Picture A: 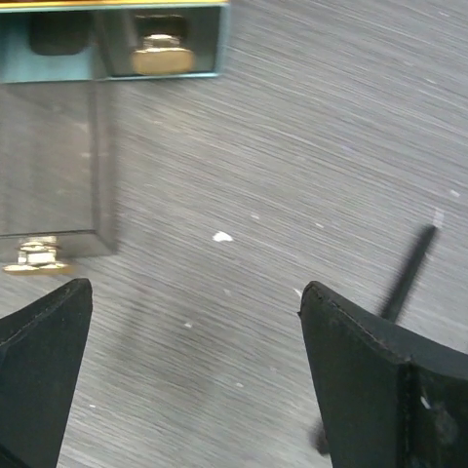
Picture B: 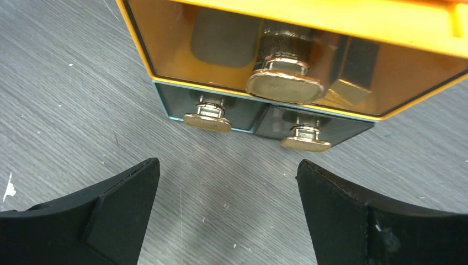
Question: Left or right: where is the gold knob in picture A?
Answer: left

